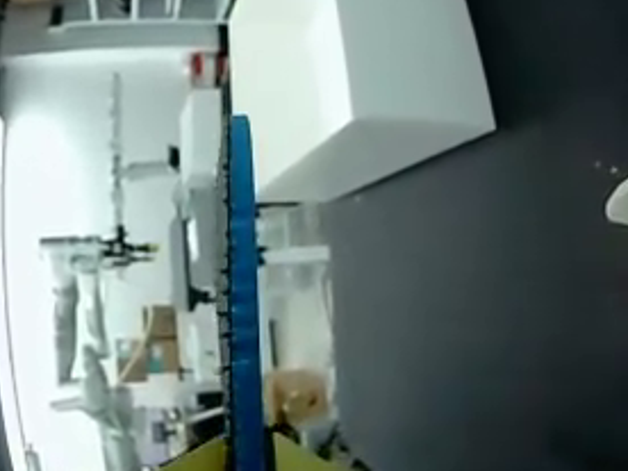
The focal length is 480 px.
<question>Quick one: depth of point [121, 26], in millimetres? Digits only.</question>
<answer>4372</answer>
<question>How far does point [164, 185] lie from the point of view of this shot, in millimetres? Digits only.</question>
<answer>4151</answer>
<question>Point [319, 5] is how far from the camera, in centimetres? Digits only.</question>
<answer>37</answer>
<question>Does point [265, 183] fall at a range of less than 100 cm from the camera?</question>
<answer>yes</answer>
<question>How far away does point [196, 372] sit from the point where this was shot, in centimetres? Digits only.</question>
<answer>383</answer>
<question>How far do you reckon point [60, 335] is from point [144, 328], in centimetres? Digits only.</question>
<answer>287</answer>
